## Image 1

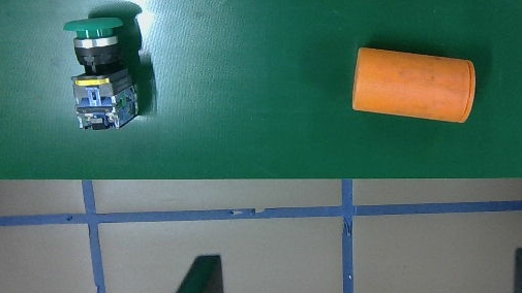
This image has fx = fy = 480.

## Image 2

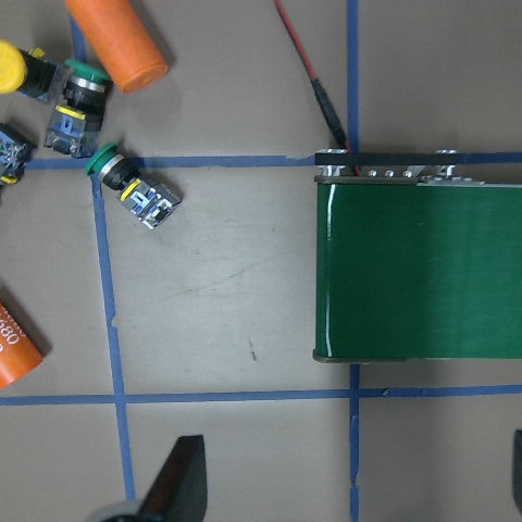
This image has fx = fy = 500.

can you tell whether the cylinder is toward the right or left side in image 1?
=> right
